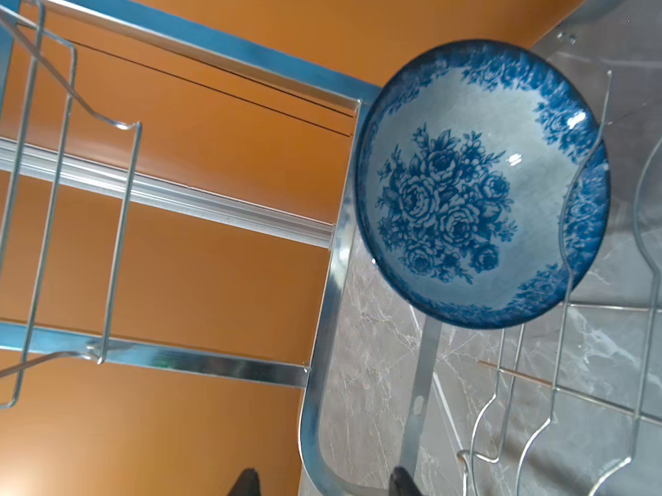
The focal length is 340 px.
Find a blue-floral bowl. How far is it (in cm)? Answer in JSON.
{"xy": [476, 187], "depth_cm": 19.1}
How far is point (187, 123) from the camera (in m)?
0.49
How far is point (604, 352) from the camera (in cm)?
18.4
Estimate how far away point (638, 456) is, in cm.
16.1
